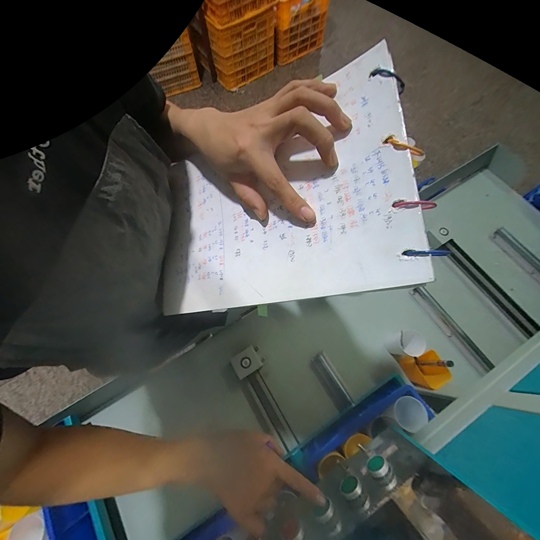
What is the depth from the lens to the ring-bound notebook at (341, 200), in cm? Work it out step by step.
Opposite edges: (381, 41), (381, 291)
True span parallel to the image plane ≈ 25.9 cm
Span in the image = 291 - 41 = 250 px
Focal length ≈ 250 px
Distance from the camera = focal length × true span / span in the image = 250 × 25.9 / 250 = 25.9 cm
